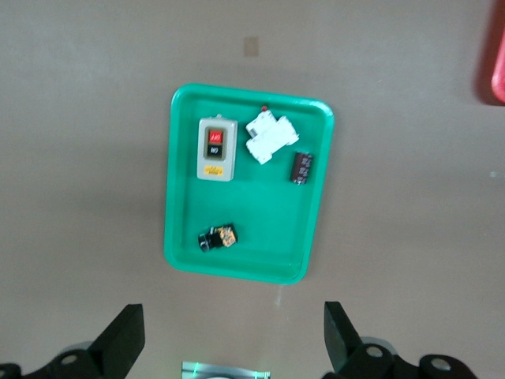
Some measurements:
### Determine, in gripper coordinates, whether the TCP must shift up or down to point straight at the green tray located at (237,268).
Down.

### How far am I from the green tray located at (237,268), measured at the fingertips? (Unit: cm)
42.2 centimeters.

